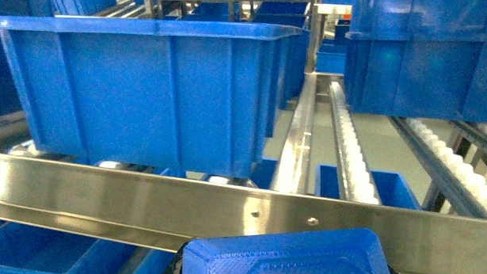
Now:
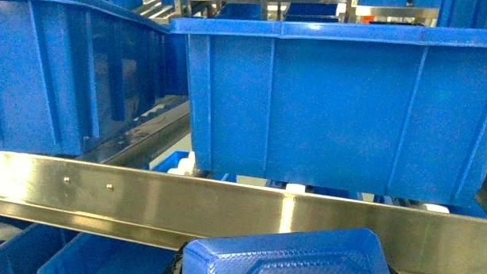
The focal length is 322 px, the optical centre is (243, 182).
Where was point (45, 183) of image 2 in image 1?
out of view
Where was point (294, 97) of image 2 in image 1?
[88, 84]
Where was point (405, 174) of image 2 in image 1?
[189, 149]
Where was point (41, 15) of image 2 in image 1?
out of view
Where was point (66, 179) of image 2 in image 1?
out of view
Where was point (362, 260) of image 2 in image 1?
on the gripper
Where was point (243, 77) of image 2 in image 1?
[45, 67]
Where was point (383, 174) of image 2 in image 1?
[173, 149]
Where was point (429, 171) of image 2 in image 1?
[206, 146]
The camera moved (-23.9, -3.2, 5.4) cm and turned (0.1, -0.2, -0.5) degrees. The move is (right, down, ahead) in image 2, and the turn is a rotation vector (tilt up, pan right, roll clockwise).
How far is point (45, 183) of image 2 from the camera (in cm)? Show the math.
Same point in image 1: out of view, so can't triangulate
Estimated depth: about 38.9 cm
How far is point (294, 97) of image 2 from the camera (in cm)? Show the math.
Same point in image 1: (88, 84)
Lens distortion: small
With the camera's turn undone = (88, 84) rotated by (-0.1, 0.2, 0.5) degrees = (90, 83)
Shift in x = 90 - 294 = -204 px
Pixels from centre = 90 - 243 = -153 px
Depth = (focal length * move right - pixels from centre * move ahead) / shift = (322 * (-23.9) - (-153) * 5.4) / (-204) = (-7695.8 - (-826.2)) / (-204) = -6869.6 / (-204) = 33.7 cm
